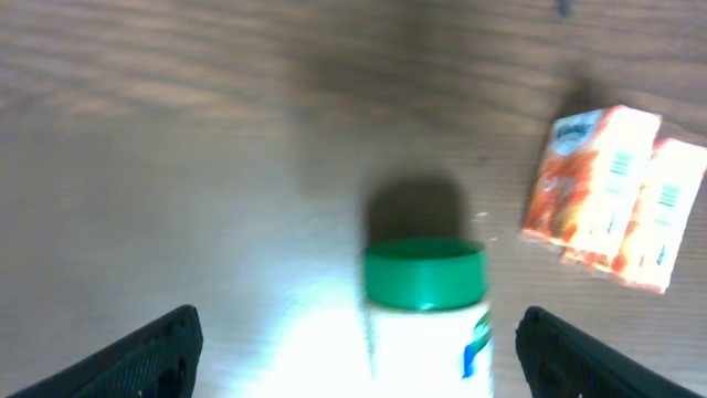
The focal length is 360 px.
The green cap is positioned to the gripper's right.
Measured from the camera, the green cap is 162 mm away.
